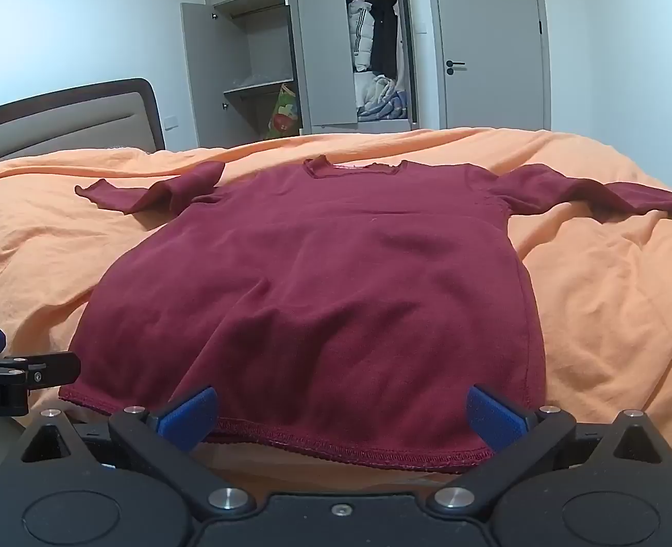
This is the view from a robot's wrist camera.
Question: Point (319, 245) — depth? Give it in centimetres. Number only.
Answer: 33.5

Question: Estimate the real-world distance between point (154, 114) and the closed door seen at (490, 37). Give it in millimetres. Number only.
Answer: 2447

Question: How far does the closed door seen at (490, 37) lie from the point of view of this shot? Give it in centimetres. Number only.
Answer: 233.5

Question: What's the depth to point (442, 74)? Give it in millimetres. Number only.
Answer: 2586

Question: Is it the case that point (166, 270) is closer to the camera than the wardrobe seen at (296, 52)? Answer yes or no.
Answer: yes

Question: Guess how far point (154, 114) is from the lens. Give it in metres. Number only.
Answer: 2.117

